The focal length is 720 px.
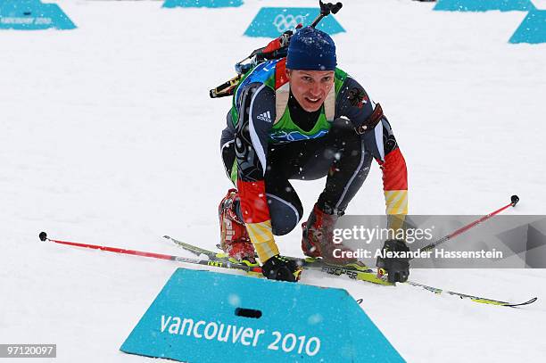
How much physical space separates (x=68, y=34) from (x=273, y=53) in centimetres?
1194

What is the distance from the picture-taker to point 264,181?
13.9 feet

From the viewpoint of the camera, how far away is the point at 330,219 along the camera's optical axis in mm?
4652

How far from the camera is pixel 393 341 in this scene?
11.6 ft

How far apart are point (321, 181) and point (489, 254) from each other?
2.08m

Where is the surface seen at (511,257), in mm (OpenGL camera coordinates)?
(1540, -489, -4660)

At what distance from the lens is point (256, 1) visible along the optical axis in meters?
19.1

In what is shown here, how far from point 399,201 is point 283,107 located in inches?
34.5

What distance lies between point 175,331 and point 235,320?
0.29 m

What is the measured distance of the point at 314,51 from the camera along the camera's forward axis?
3805 millimetres

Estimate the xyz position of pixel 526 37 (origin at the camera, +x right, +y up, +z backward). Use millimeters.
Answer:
(4192, 2372, -11930)

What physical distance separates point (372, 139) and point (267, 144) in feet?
2.04

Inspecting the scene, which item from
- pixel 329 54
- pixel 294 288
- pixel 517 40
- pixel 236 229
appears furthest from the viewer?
pixel 517 40

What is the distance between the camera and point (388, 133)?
166 inches

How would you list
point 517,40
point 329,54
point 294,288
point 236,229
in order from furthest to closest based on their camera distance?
point 517,40
point 236,229
point 329,54
point 294,288

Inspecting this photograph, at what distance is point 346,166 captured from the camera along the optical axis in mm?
4465

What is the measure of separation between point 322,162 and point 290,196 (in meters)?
0.33

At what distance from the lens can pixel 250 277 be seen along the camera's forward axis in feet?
10.8

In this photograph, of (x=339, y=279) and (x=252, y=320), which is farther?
(x=339, y=279)

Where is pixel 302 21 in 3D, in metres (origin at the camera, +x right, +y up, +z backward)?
(0.54, 2.91, -13.15)

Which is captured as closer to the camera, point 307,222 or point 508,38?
point 307,222

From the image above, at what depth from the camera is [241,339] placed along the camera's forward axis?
10.3 feet

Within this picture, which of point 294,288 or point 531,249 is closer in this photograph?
point 294,288
